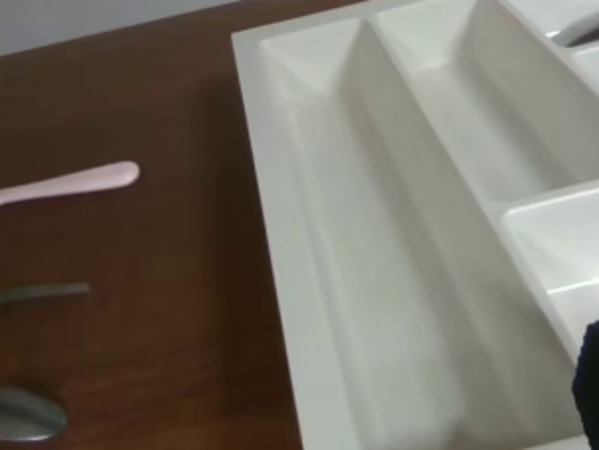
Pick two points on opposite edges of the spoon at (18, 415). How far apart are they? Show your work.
Actual span: about 2.2 cm
Edges: (18, 389), (18, 441)
Span in pixels = 441 - 389 = 52 px
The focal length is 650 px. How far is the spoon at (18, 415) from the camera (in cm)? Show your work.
Depth = focal length * actual span / span in pixels = 650 * 2.2 / 52 = 27.5 cm
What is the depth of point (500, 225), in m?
0.263
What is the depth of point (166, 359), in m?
0.298
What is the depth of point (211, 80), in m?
0.496
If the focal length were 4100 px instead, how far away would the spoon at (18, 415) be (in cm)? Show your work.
Depth = focal length * actual span / span in pixels = 4100 * 2.2 / 52 = 173.5 cm
